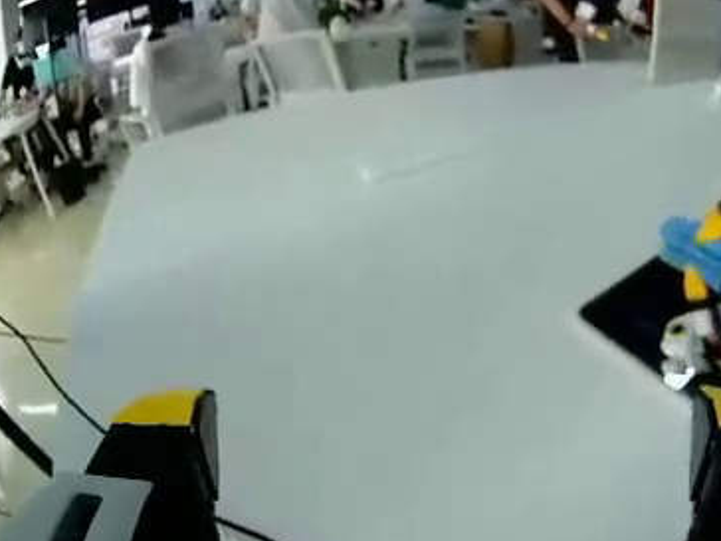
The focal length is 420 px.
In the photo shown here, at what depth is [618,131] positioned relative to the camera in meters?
0.710

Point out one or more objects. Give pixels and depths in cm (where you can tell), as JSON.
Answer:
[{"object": "table", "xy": [381, 262], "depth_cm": 46.0}, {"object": "cloth", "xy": [698, 252], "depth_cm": 34.8}, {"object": "mirror", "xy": [652, 302]}]

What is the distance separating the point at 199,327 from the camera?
1.341 feet

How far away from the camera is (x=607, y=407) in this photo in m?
0.267

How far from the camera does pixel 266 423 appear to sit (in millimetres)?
311

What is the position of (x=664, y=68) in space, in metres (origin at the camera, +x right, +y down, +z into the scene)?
(0.982, -0.647, 0.995)

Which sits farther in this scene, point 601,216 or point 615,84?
point 615,84

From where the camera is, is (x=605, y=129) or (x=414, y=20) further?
(x=414, y=20)

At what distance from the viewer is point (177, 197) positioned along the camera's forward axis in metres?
0.679

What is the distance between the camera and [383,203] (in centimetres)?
57.2

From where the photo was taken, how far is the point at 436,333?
36.5 centimetres

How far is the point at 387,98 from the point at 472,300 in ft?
2.655

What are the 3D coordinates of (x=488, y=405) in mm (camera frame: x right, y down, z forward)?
(91, 104, 296)

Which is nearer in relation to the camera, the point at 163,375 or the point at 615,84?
the point at 163,375

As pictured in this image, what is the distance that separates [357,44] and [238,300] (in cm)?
281.5

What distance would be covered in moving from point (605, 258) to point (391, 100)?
780 millimetres

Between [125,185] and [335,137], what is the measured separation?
0.458 meters

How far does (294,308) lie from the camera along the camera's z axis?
41.9 cm
